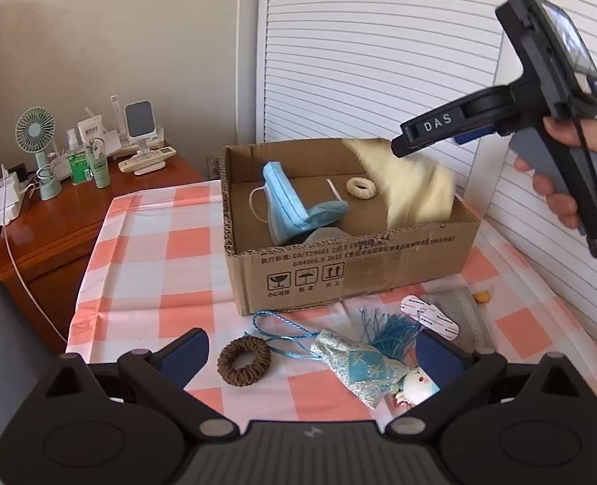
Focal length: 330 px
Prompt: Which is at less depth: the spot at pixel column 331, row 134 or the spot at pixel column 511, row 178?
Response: the spot at pixel column 511, row 178

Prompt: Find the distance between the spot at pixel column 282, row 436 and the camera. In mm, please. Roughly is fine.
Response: roughly 56 millimeters

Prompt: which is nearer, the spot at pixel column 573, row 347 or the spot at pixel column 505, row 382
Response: the spot at pixel column 505, row 382

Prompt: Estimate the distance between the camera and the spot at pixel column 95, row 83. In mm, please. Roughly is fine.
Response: roughly 689 millimeters

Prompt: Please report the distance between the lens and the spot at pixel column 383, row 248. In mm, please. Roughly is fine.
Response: roughly 286 millimeters

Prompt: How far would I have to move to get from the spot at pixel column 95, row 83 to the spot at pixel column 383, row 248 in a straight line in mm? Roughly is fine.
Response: roughly 877 millimeters

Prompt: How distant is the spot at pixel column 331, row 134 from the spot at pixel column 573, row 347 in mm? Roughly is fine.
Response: roughly 712 millimeters

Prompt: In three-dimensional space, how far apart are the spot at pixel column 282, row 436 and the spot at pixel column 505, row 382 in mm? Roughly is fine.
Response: roughly 65 millimeters

